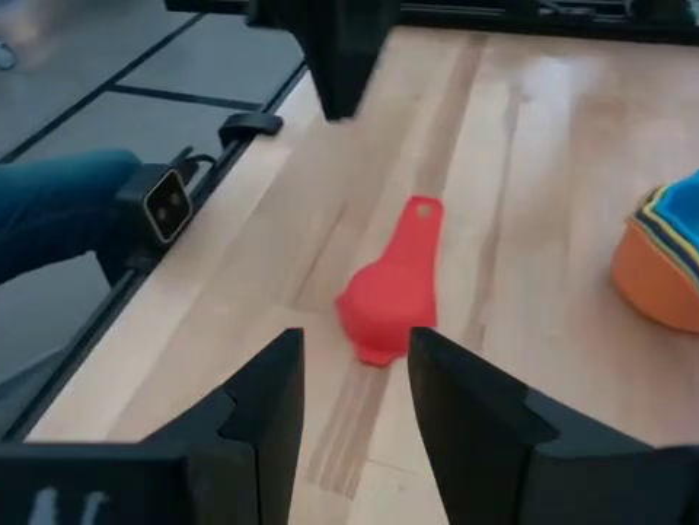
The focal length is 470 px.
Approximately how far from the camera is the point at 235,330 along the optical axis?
0.983ft

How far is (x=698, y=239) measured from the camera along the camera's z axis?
0.254m

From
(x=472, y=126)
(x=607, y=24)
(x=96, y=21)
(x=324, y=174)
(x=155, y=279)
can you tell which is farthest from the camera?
(x=96, y=21)

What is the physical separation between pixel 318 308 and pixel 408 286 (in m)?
0.063

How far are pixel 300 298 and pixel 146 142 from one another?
1904 mm

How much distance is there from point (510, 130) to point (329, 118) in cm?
21.4

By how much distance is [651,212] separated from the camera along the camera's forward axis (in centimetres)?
27.6

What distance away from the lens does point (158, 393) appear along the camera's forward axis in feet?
0.884

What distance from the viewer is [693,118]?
445 mm

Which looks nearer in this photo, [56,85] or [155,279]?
[155,279]

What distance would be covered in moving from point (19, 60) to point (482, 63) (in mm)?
3045

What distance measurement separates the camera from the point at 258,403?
6.8cm

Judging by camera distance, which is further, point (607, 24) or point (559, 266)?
point (607, 24)

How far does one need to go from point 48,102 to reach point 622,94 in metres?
2.550

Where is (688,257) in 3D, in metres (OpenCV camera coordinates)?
(0.172, -0.003, 0.254)

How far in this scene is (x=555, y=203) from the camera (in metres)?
0.375

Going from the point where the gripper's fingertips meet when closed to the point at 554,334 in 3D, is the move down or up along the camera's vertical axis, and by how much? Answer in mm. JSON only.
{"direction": "down", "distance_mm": 24}

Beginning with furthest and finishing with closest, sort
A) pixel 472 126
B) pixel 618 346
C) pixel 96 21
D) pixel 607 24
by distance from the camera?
pixel 96 21 > pixel 607 24 > pixel 472 126 > pixel 618 346

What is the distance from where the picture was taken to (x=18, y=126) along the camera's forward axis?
2.076 metres

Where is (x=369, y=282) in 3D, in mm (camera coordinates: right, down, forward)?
(11, 12, 289)

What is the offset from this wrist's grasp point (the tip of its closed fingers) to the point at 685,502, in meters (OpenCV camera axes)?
(0.025, 0.000, -0.071)

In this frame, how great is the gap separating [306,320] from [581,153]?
11.04 inches

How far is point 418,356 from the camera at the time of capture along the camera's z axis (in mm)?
98

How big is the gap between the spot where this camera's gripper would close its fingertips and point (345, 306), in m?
0.179

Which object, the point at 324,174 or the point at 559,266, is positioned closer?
the point at 559,266

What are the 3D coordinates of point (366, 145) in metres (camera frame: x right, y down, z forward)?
(0.014, -0.107, 0.433)

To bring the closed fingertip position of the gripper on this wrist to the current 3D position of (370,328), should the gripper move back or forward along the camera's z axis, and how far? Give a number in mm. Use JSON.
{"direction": "forward", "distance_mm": 167}
